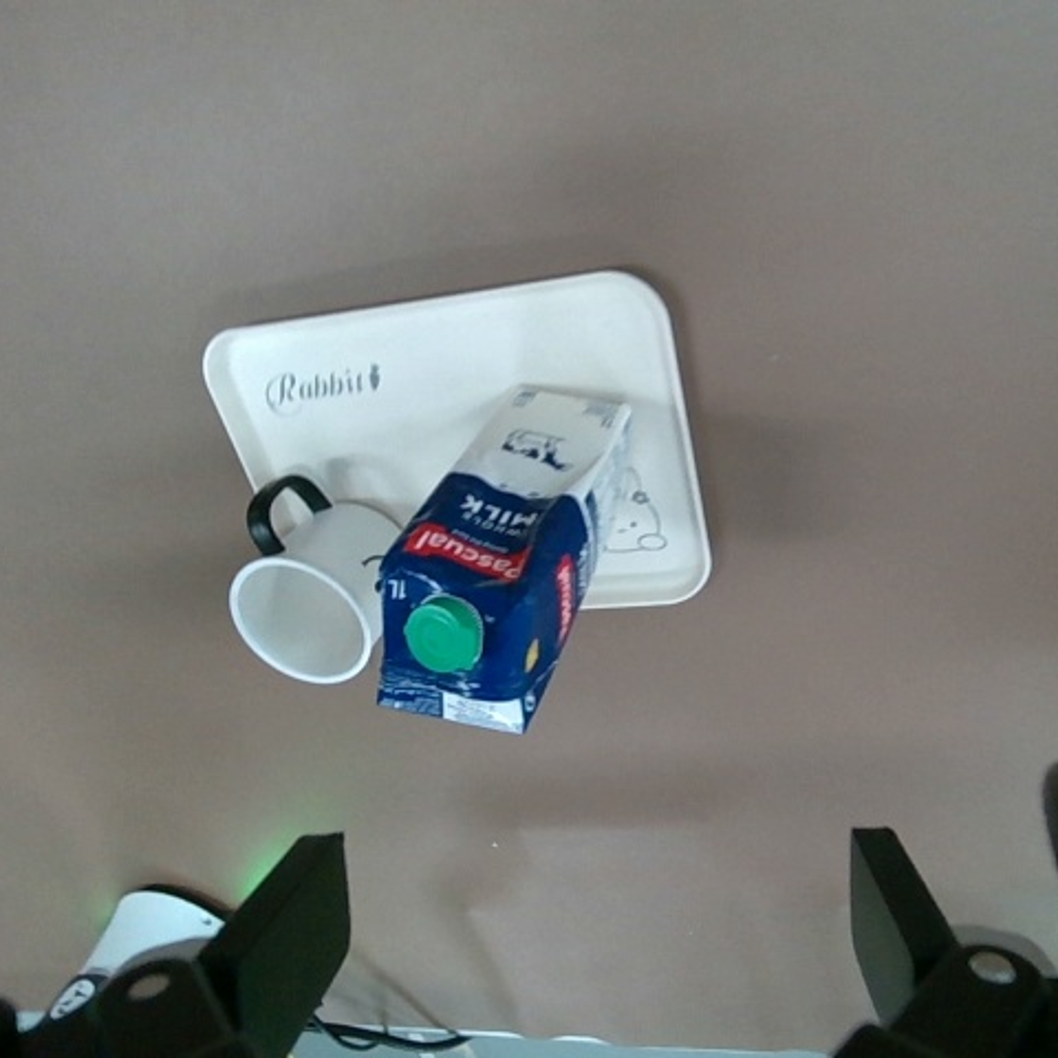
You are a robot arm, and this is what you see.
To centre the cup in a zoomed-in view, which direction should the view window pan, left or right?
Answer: left
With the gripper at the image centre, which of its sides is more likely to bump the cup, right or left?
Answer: left
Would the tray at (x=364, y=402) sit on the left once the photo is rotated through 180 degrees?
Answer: no
